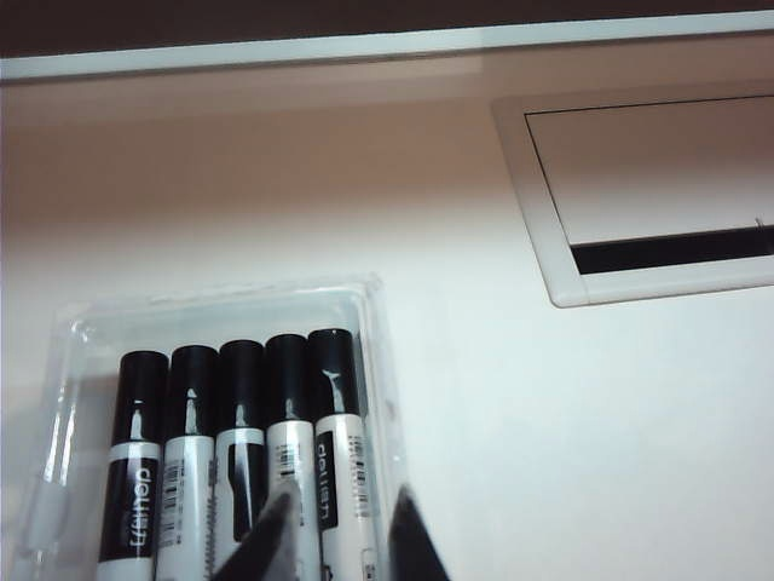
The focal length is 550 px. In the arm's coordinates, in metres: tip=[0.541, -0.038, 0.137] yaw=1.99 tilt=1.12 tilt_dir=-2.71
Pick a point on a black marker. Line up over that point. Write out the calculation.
Black marker: pixel (340, 455)
Spot straight below the gripper: (365, 577)
Offset right in the picture: about -0.010 m
Offset up in the picture: about 0.033 m
Picture right, in the arm's axes = (cos(yaw), sin(yaw)) = (cos(1.99), sin(1.99)) = (-0.407, 0.913)
Picture up, in the arm's axes = (-sin(yaw), cos(yaw)) = (-0.913, -0.407)
Move = offset right * picture right + offset up * picture up = -0.010 * (-0.407, 0.913) + 0.033 * (-0.913, -0.407) = (-0.026, -0.023) m
New position = tip + move = (0.541, -0.038) + (-0.026, -0.023) = (0.515, -0.061) m
Length of the move = sqrt((-0.026)^2 + (-0.023)^2) = 0.035 m
Lined up before moving (within 0.02 m)? 0.035 >= 0.02, so no
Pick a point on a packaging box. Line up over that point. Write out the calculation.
Packaging box: pixel (374, 318)
Spot straight below the gripper: (365, 577)
Offset right in the picture: about -0.002 m
Offset up in the picture: about 0.085 m
Picture right, in the arm's axes = (cos(yaw), sin(yaw)) = (cos(1.99), sin(1.99)) = (-0.407, 0.913)
Picture up, in the arm's axes = (-sin(yaw), cos(yaw)) = (-0.913, -0.407)
Move = offset right * picture right + offset up * picture up = -0.002 * (-0.407, 0.913) + 0.085 * (-0.913, -0.407) = (-0.077, -0.036) m
New position = tip + move = (0.541, -0.038) + (-0.077, -0.036) = (0.464, -0.074) m
Length of the move = sqrt((-0.077)^2 + (-0.036)^2) = 0.085 m
Lined up before moving (within 0.02 m)? 0.085 >= 0.02, so no
